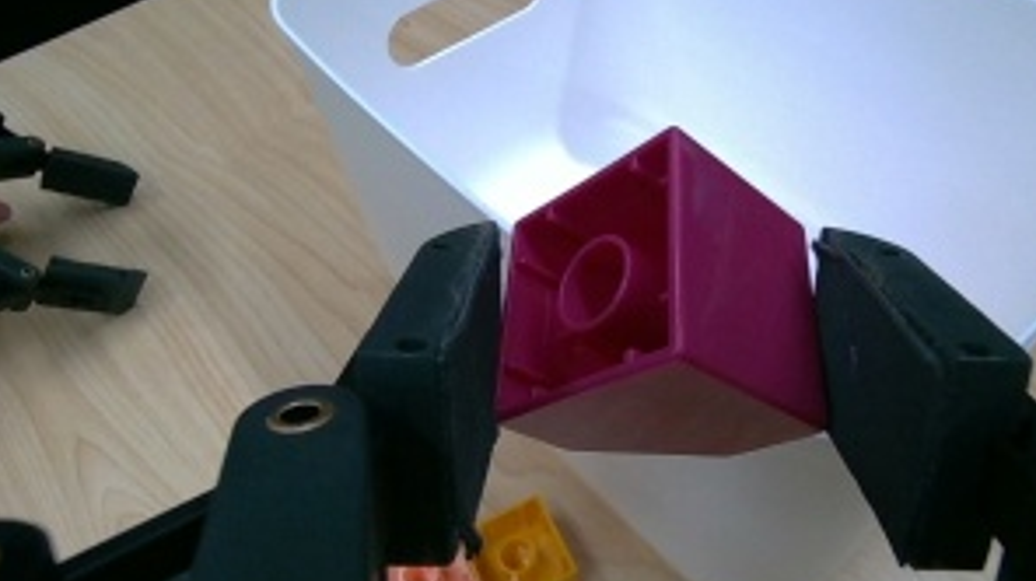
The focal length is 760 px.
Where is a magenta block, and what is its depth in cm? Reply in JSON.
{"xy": [600, 288], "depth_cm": 9.8}
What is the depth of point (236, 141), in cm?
43.9
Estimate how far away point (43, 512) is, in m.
0.298
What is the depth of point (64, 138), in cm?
44.7
